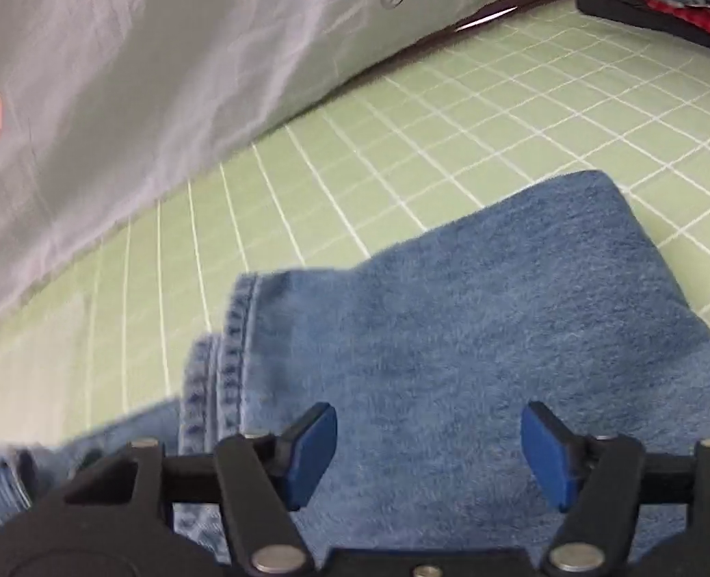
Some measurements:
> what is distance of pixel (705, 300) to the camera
21 cm from the camera.
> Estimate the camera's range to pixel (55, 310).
Approximately 50 cm.
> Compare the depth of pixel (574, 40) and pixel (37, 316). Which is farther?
Pixel (37, 316), I'd say.
